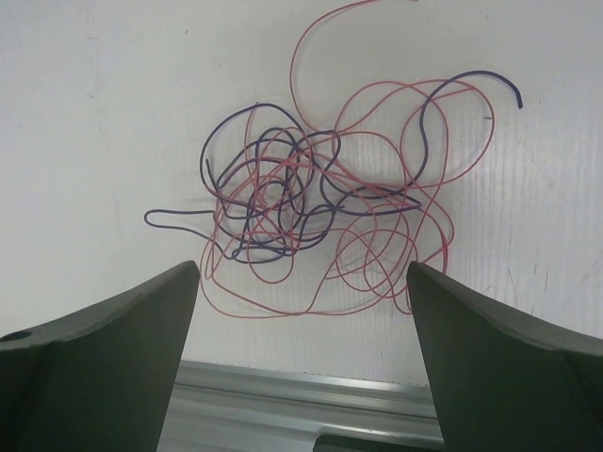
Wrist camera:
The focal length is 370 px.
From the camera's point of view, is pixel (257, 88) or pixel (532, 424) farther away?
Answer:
Pixel (257, 88)
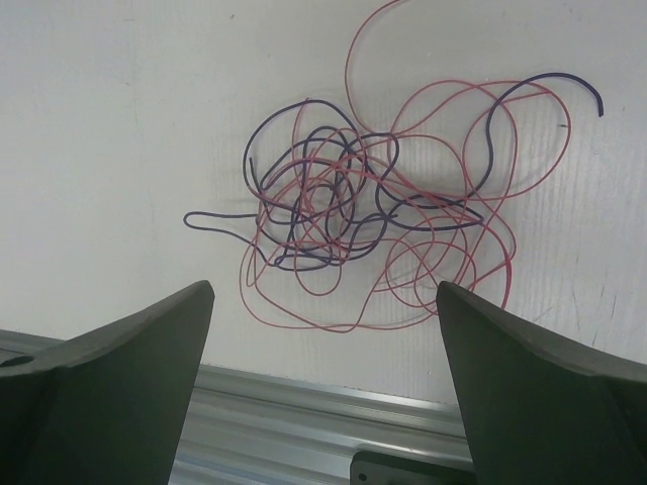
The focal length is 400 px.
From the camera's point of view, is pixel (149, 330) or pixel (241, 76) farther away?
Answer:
Pixel (241, 76)
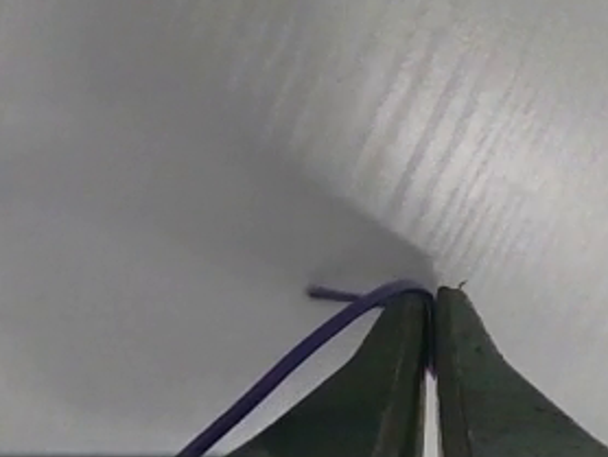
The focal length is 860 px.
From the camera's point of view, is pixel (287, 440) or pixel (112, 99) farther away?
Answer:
Pixel (112, 99)
